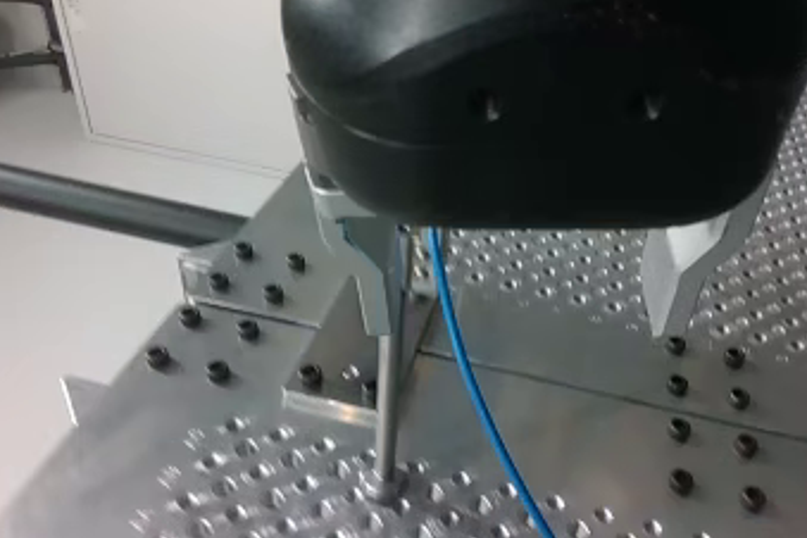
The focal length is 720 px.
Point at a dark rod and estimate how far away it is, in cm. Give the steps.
Pixel: (158, 220)
Opposite edges: (93, 225), (101, 187)
Size in pixels = √((101 − 93)² + (225 − 187)²) = 39 px
True size ≈ 2.6 cm
Distance from the camera = focal length × true size / size in pixels = 720 × 2.6 / 39 = 48.0 cm
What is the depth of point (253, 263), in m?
0.409
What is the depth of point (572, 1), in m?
0.071
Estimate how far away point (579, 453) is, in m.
0.324
